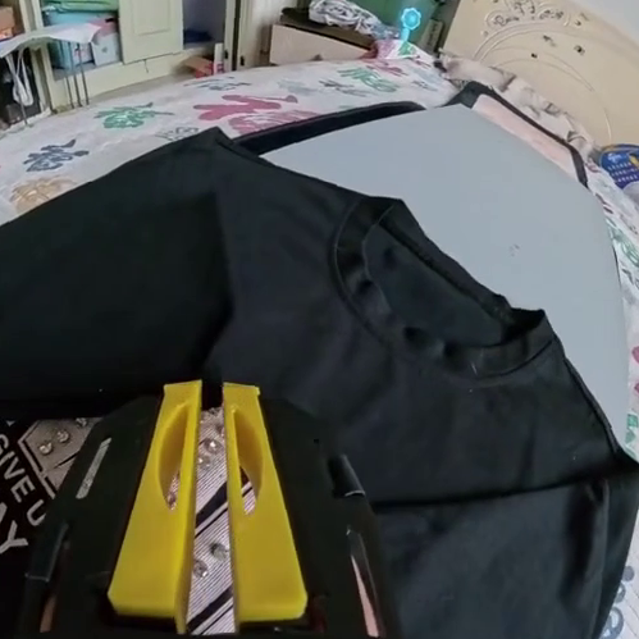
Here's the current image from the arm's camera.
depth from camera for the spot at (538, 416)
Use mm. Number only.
523
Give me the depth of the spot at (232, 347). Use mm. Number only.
435
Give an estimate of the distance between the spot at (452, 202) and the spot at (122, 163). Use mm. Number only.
750
